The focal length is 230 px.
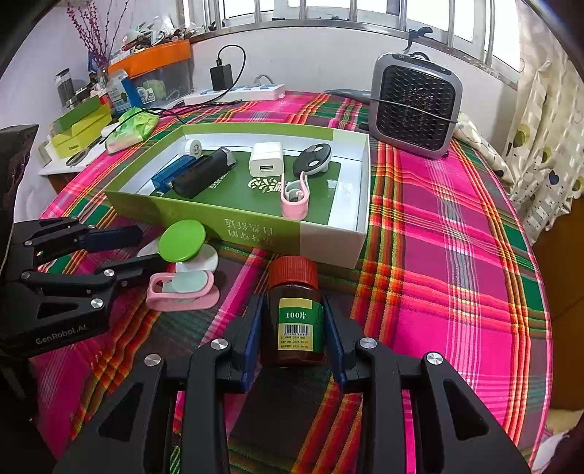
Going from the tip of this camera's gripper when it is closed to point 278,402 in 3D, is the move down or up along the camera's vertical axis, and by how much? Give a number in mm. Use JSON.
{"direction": "down", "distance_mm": 44}

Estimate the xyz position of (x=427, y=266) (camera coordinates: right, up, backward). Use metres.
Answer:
(0.101, -0.016, -0.143)

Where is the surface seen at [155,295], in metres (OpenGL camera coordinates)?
(-0.079, -0.030, -0.112)

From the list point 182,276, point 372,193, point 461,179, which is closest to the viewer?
point 182,276

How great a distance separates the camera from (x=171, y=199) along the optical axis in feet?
0.461

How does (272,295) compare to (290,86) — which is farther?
(290,86)

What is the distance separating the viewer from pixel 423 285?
0.437ft

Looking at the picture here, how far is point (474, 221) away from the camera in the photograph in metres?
0.172

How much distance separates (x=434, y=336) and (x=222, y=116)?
16.50 inches

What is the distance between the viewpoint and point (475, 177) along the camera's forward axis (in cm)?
23.0

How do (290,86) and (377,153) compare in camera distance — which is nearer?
(377,153)

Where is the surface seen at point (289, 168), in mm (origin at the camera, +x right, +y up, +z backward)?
(-1, 77, -218)

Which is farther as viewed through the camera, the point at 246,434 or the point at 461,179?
the point at 461,179

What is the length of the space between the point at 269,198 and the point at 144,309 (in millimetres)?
134

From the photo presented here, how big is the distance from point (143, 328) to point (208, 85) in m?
0.797

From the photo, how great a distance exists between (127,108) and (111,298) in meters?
0.743

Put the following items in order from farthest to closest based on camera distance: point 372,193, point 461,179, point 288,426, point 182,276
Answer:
point 461,179 → point 372,193 → point 182,276 → point 288,426

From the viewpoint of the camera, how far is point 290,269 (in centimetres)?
11.4

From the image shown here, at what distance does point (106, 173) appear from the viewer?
263 millimetres

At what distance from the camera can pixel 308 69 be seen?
500 millimetres

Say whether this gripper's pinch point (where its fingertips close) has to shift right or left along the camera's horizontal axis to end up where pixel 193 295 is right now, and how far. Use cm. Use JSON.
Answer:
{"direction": "left", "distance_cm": 5.5}

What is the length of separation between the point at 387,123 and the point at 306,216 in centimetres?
18.1

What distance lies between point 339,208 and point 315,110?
0.279m

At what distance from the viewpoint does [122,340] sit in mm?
110

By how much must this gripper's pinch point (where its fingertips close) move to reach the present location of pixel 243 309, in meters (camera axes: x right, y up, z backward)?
(-0.029, -0.003, 0.000)

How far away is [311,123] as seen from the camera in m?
0.296

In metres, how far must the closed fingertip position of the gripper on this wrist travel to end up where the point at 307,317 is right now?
0.034
